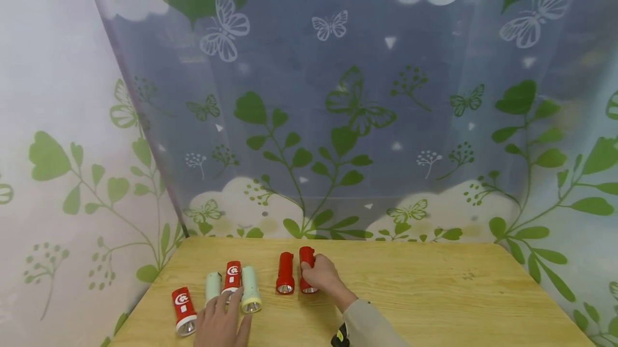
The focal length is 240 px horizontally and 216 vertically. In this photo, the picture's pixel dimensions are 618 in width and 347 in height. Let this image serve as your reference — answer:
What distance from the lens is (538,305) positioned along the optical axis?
57.6cm

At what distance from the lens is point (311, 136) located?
1.945 ft

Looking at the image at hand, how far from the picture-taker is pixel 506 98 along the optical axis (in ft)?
1.777

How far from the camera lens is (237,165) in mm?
666

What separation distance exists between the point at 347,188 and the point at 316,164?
115 mm

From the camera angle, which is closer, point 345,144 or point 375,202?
point 345,144

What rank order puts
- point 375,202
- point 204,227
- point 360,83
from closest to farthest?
point 360,83 → point 375,202 → point 204,227

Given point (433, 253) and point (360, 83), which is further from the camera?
point (433, 253)

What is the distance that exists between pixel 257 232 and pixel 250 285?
0.209 metres

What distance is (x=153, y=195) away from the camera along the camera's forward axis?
2.062 ft

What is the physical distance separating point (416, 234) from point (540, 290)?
30.9cm

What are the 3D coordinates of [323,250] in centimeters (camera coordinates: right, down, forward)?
(4.4, 25.3, 71.8)

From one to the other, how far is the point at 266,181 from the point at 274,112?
8.54 inches

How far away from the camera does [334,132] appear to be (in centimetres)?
57.9

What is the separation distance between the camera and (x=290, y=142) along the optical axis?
0.608 meters

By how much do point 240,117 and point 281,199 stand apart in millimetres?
278

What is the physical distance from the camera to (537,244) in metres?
0.616

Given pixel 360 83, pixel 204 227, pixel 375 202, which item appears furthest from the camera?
pixel 204 227

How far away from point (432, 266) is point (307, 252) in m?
0.352

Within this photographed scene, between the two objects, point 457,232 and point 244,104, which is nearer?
point 244,104

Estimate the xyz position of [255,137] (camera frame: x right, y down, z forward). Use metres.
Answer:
(-0.134, -0.100, 0.609)

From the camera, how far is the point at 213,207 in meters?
0.734

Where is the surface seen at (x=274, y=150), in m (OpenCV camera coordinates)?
(-0.089, -0.066, 0.622)
